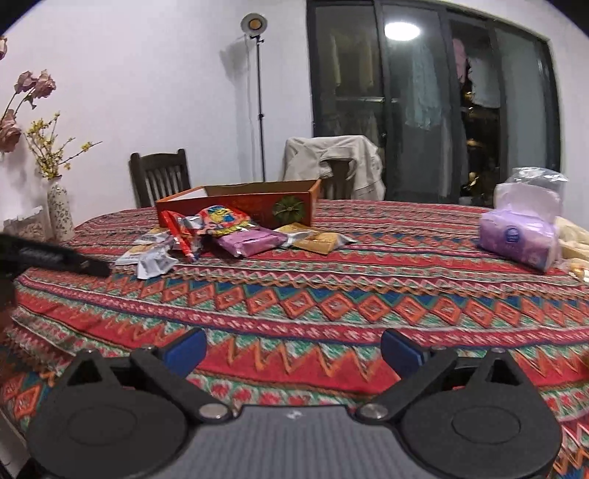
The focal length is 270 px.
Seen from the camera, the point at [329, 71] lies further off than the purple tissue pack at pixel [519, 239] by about 1.47 m.
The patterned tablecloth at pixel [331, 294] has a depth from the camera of 0.27 m.
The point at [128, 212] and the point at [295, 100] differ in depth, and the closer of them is the point at [128, 212].
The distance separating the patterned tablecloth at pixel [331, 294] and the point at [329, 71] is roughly 2.18 m.
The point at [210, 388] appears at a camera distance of 0.16 m.
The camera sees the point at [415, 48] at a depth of 1.61 m.
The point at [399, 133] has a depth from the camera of 1.99 m.
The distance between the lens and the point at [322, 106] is 1.88 m.
